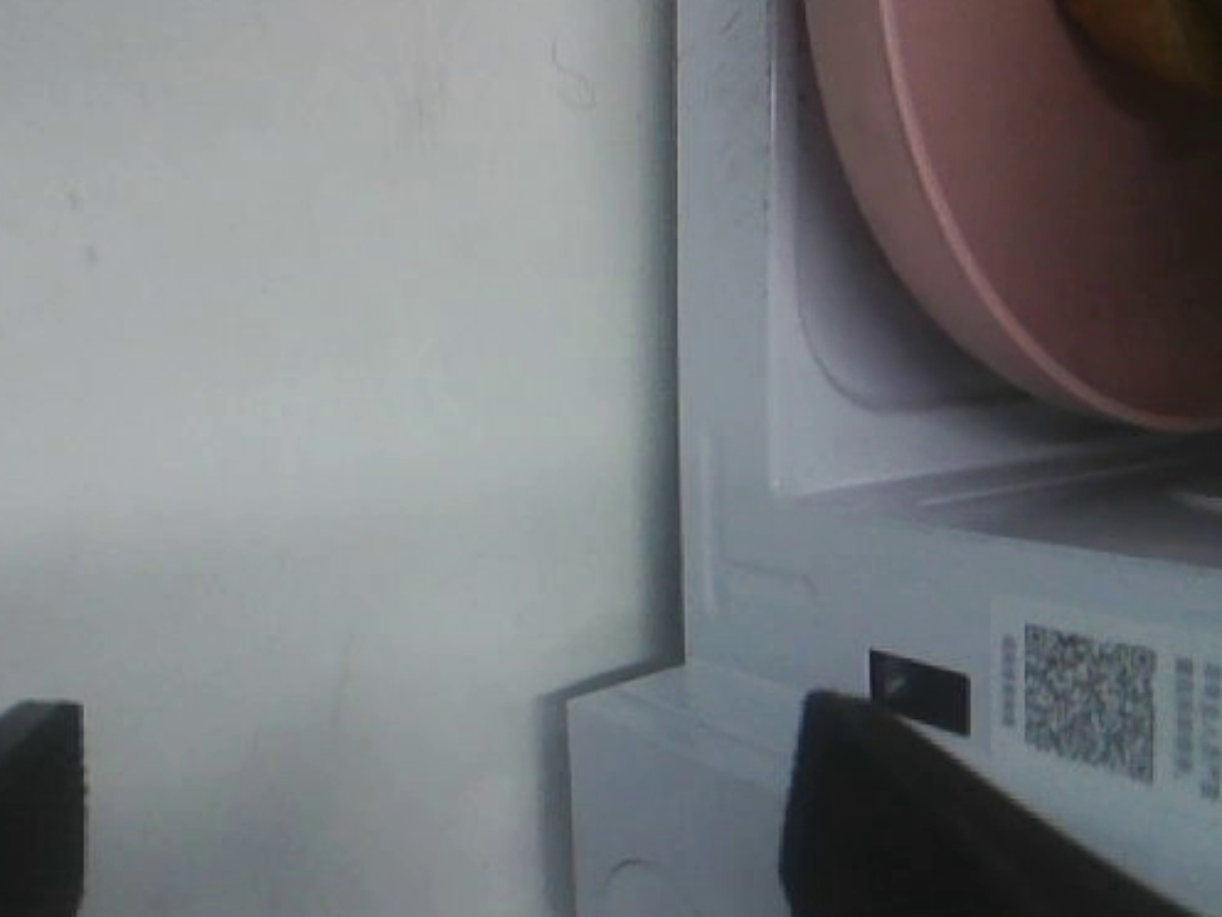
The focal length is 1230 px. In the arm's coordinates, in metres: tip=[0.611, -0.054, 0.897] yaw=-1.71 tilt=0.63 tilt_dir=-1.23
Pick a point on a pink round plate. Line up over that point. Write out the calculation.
Pink round plate: pixel (1043, 200)
Where the gripper would land: (64, 592)
Gap right in the picture ≈ 0.202 m
Gap up in the picture ≈ 0.078 m
Picture right, in the arm's axes = (cos(yaw), sin(yaw)) = (cos(-1.71), sin(-1.71)) = (-0.139, -0.990)
Picture up, in the arm's axes = (-sin(yaw), cos(yaw)) = (0.990, -0.139)
Move = gap right × picture right + gap up × picture up = 0.202 × (-0.139, -0.990) + 0.078 × (0.990, -0.139) = (0.049, -0.211) m
Goal = tip + move = (0.611, -0.054) + (0.049, -0.211) = (0.660, -0.265) m
Distance to move = √(0.049² + (-0.211)²) = 0.217 m
Lined up already (within 0.02 m)? 0.217 ≥ 0.02, so no
